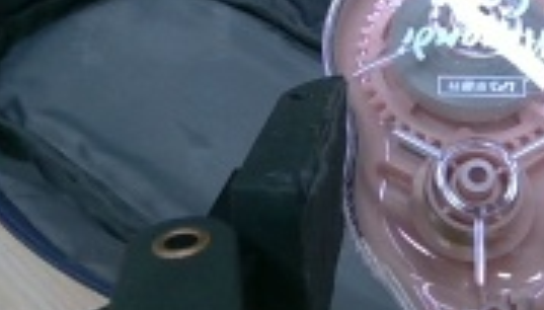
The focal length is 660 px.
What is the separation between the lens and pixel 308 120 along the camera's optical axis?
0.275 ft

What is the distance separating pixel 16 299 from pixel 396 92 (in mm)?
166

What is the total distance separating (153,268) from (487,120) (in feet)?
0.15

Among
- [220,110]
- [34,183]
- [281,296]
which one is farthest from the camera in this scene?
[220,110]

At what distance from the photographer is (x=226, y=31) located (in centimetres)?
25.7

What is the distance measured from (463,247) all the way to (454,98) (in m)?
0.02

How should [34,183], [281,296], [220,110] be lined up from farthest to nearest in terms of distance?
[220,110], [34,183], [281,296]

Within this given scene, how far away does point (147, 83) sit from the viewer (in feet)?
0.81

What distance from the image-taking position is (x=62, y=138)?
0.23 m

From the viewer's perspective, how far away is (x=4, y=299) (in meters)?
0.22

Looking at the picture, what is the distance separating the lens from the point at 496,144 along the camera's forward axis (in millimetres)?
85

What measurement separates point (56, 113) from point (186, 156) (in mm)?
47

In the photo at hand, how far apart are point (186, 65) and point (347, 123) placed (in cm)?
16.4

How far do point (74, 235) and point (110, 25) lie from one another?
9.3 cm

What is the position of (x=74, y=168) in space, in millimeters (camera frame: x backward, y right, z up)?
(-220, -58, -3)

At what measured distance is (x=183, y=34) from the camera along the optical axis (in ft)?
0.85

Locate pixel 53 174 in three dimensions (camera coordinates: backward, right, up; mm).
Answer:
(-220, -64, -5)

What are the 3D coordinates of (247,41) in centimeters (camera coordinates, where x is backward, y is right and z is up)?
(-25.4, -0.8, 4.3)

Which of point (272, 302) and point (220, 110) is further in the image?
point (220, 110)

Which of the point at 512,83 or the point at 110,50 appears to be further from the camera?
the point at 110,50

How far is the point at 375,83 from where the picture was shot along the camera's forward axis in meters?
0.09

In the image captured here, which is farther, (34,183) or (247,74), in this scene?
(247,74)

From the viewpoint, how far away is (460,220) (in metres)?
0.08
